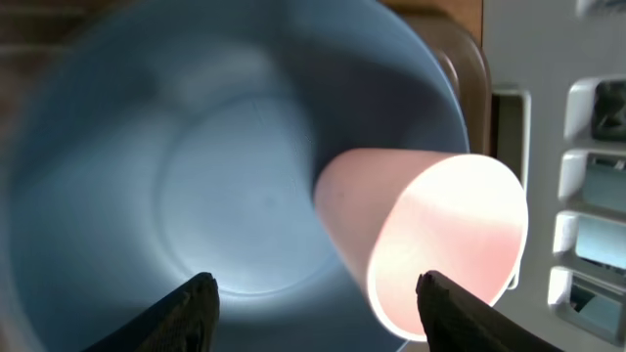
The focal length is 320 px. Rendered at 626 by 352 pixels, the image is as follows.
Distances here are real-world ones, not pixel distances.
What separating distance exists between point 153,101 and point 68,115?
1.35 inches

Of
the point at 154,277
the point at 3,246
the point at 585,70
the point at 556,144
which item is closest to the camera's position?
the point at 3,246

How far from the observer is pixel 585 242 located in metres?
0.20

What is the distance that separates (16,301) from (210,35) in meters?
0.12

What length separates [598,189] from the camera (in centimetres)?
19.1

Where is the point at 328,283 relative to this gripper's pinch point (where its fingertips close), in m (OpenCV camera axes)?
(0.009, 0.033, 0.104)

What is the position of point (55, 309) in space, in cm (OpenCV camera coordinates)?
(-9.4, 4.8, 11.3)

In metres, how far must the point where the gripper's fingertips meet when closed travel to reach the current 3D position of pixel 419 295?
0.03

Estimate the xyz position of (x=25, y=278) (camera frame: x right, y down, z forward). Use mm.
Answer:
(-96, 34, 104)

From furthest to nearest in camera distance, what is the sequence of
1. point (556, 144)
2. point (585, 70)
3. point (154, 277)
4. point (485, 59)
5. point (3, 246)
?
point (485, 59) → point (556, 144) → point (585, 70) → point (154, 277) → point (3, 246)

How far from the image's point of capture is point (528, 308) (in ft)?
0.77

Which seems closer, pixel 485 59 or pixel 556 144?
pixel 556 144

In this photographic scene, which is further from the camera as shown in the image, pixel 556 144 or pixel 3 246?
pixel 556 144

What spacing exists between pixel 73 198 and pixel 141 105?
45mm

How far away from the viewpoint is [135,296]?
150mm

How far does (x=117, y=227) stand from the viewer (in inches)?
5.65

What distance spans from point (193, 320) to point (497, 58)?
0.797 ft

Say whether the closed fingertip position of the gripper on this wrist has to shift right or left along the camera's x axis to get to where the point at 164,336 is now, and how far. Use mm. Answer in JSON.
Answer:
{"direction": "left", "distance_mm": 30}

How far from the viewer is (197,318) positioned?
0.264ft

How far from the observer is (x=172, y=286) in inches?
6.43

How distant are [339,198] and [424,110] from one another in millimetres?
69

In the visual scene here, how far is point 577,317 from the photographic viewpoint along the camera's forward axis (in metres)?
0.21

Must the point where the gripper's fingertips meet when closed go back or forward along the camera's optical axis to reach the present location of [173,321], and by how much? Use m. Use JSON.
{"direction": "back", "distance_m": 0.027}

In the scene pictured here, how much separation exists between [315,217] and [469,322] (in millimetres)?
128

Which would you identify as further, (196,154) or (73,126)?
(196,154)

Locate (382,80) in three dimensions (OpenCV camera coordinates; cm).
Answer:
(3.6, -5.1, 16.9)

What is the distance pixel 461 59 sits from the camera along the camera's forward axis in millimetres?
212
